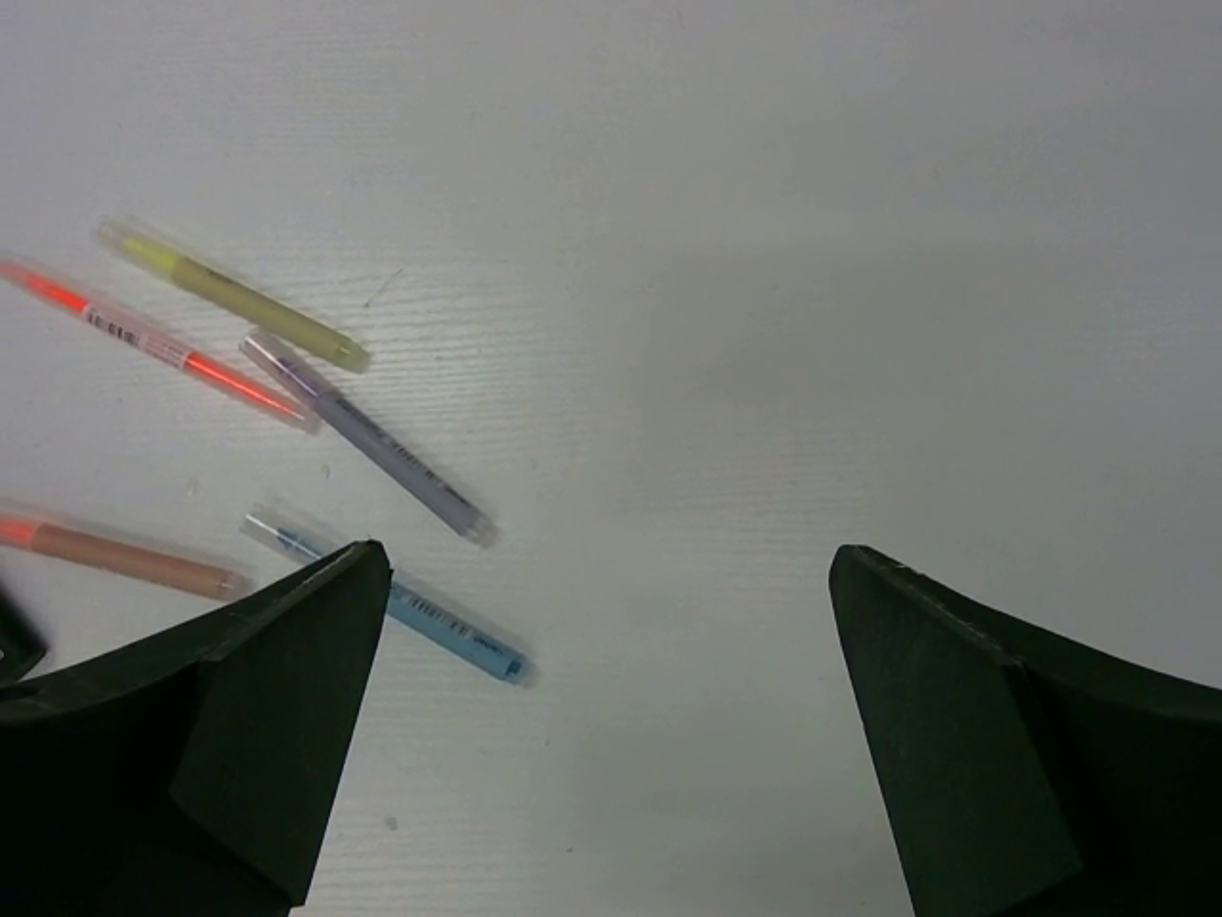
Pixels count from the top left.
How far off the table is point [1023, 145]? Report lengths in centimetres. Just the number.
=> 0.0
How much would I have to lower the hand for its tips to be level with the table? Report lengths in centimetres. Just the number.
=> 13.2
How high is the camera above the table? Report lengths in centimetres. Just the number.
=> 28.2
